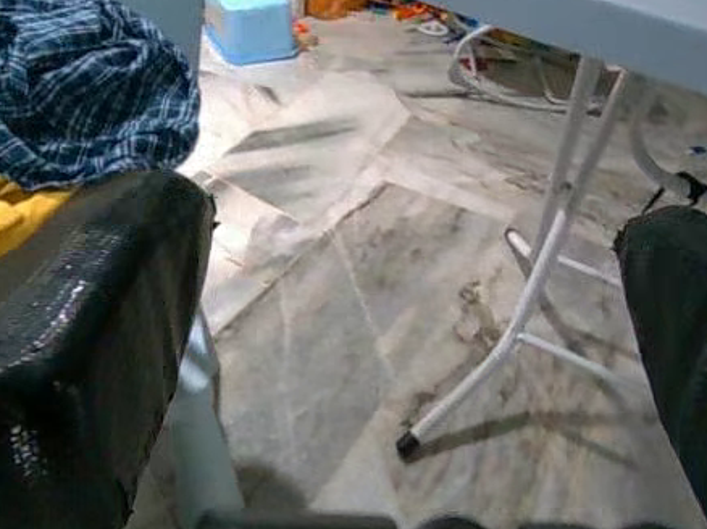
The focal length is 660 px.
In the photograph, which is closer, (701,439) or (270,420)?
(701,439)

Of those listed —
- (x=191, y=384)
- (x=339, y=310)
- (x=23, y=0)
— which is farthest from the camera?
(x=339, y=310)

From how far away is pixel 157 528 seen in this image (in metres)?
0.850

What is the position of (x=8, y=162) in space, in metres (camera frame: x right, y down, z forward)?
(-0.217, -0.065, 0.416)

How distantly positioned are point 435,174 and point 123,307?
1422 millimetres

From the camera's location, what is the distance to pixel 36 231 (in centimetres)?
41.5

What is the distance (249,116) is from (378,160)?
0.342m

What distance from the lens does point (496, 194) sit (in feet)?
4.672

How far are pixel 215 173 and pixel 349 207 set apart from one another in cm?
29.5

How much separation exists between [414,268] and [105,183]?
836 millimetres

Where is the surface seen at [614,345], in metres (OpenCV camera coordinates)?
(0.452, 0.140, 1.134)

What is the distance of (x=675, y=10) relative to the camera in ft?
1.372

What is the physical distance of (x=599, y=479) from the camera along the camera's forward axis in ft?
3.109

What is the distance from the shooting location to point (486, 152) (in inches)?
60.95

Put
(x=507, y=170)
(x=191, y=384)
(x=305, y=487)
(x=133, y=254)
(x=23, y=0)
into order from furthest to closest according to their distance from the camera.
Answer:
(x=507, y=170)
(x=305, y=487)
(x=191, y=384)
(x=23, y=0)
(x=133, y=254)

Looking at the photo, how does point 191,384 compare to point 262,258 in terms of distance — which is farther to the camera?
point 262,258

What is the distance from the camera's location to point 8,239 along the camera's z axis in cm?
40.0

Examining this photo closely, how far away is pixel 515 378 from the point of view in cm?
106.0

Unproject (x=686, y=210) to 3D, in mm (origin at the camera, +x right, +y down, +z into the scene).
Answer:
(50, -8, 96)

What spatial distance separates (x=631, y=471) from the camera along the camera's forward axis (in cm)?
96.2

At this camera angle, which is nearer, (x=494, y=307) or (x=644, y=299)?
(x=644, y=299)

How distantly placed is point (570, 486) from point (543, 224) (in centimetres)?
37.4

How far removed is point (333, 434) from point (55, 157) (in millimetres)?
621
